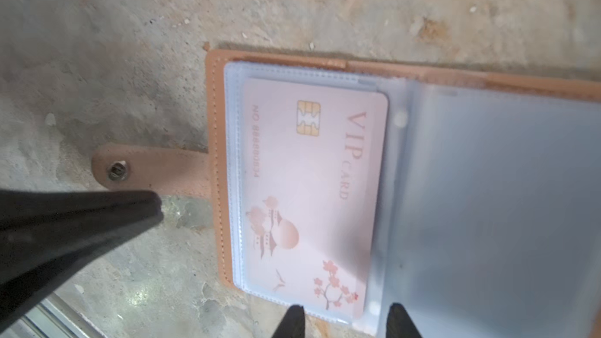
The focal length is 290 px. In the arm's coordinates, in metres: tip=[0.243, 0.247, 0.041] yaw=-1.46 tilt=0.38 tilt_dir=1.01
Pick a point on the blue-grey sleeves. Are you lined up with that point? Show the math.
Blue-grey sleeves: pixel (523, 213)
Where the gripper would land: (363, 269)
Offset right in the picture ≈ 0.053 m
Offset up in the picture ≈ 0.031 m
Picture right, in the arm's axes = (cos(yaw), sin(yaw)) = (cos(-1.46), sin(-1.46)) = (0.111, -0.994)
Picture up, in the arm's axes = (-sin(yaw), cos(yaw)) = (0.994, 0.111)
Move = offset right × picture right + offset up × picture up = 0.053 × (0.111, -0.994) + 0.031 × (0.994, 0.111) = (0.037, -0.049) m
Goal = tip + move = (0.243, 0.247) + (0.037, -0.049) = (0.280, 0.198) m
Distance to move = √(0.037² + (-0.049)²) = 0.061 m
Lined up (within 0.02 m)? 0.061 ≥ 0.02, so no
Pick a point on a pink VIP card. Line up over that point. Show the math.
Pink VIP card: pixel (313, 186)
Where the gripper would land: (363, 269)
Offset right in the picture ≈ -0.022 m
Offset up in the picture ≈ 0.032 m
Picture right, in the arm's axes = (cos(yaw), sin(yaw)) = (cos(-1.46), sin(-1.46)) = (0.111, -0.994)
Picture up, in the arm's axes = (-sin(yaw), cos(yaw)) = (0.994, 0.111)
Move = offset right × picture right + offset up × picture up = -0.022 × (0.111, -0.994) + 0.032 × (0.994, 0.111) = (0.029, 0.025) m
Goal = tip + move = (0.243, 0.247) + (0.029, 0.025) = (0.272, 0.272) m
Distance to move = √(0.029² + 0.025²) = 0.038 m
Lined up to begin with (within 0.02 m)? 0.038 ≥ 0.02, so no
